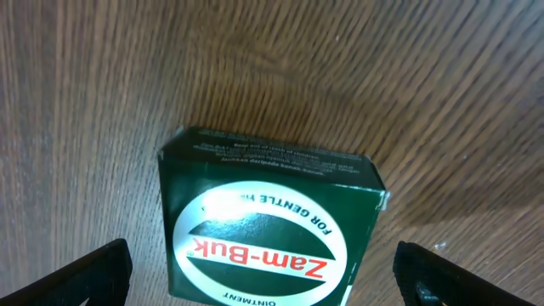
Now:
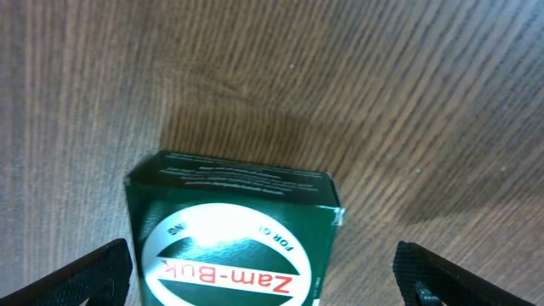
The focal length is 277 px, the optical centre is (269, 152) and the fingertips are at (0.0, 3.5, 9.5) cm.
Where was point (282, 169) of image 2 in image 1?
[319, 150]
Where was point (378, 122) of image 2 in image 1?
[426, 103]
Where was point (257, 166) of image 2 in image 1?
[292, 145]
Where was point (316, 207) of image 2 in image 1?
[359, 190]
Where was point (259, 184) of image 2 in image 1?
[298, 163]
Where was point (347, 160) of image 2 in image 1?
[387, 142]
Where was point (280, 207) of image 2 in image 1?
[321, 188]
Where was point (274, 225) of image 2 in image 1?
[313, 206]
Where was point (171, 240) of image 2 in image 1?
[204, 218]
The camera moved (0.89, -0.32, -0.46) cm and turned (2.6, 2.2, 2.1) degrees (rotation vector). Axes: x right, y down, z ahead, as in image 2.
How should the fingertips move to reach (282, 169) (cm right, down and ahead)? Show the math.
Same point in image 1: (319, 150)
Lens distortion: small
With the camera's turn undone = (319, 150) rotated by (-2.6, -2.2, -2.1) degrees = (308, 161)
Shift in x = 308 - 282 = 26 px
Pixels from centre = 308 - 269 = 39 px
Depth = (focal length * move right - pixels from centre * move ahead) / shift = (277 * 0.89 - 39 * (-0.46)) / 26 = (246.53 - (-17.94)) / 26 = 264.47 / 26 = 10.2 cm
Right of the camera = (x - centre x) * depth / focal length = (282 - 269) * 10.2 / 277 = 0.5 cm
Down from the camera = (y - centre y) * depth / focal length = (169 - 152) * 10.2 / 277 = 0.6 cm
From the fingertips = (right, down, depth) - fingertips = (0.5, 0.6, 10.2) - (0.0, 3.5, 9.5) = (0.5, -2.9, 0.7) cm
Is that point where the fingertips would close? no
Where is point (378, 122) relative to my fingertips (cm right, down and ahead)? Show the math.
Same point in image 1: (426, 103)
Lens distortion: small
With the camera's turn undone = (426, 103) rotated by (-2.6, -2.2, -2.1) degrees = (410, 111)
Shift in x = 410 - 378 = 32 px
Pixels from centre = 410 - 269 = 141 px
Depth = (focal length * move right - pixels from centre * move ahead) / shift = (277 * 0.89 - 141 * (-0.46)) / 32 = (246.53 - (-64.86)) / 32 = 311.39 / 32 = 9.7 cm
Right of the camera = (x - centre x) * depth / focal length = (378 - 269) * 9.7 / 277 = 3.8 cm
Down from the camera = (y - centre y) * depth / focal length = (122 - 152) * 9.7 / 277 = -1.1 cm
From the fingertips = (right, down, depth) - fingertips = (3.8, -1.1, 9.7) - (0.0, 3.5, 9.5) = (3.8, -4.6, 0.2) cm
Is that point where the fingertips would close? no
